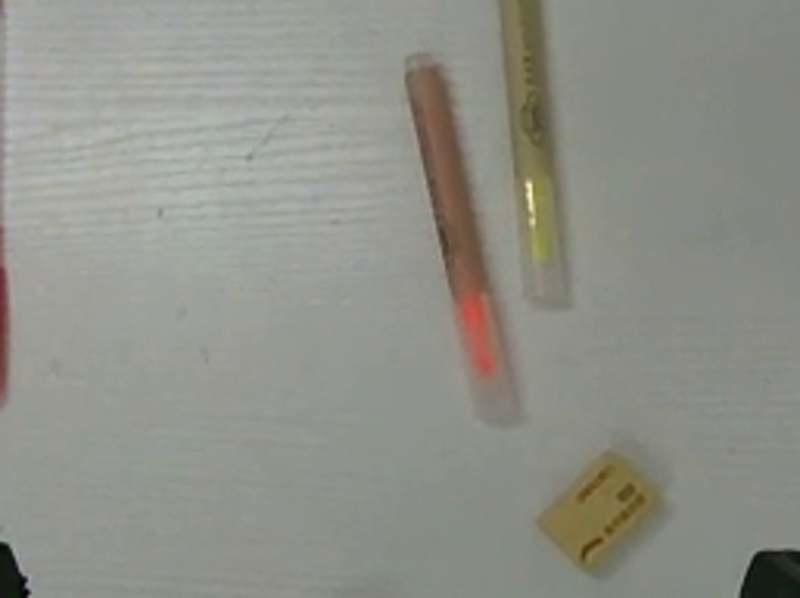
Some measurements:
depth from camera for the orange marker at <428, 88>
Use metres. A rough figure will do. That's 0.39 metres.
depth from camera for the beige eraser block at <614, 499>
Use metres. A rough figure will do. That's 0.37 metres.
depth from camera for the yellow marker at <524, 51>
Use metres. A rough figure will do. That's 0.39 metres.
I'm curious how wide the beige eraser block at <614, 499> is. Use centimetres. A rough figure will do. I'd estimate 2 centimetres.
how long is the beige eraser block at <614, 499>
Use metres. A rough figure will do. 0.03 metres or so.
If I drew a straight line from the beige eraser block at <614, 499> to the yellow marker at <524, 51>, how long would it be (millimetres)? Roughly 143 millimetres.
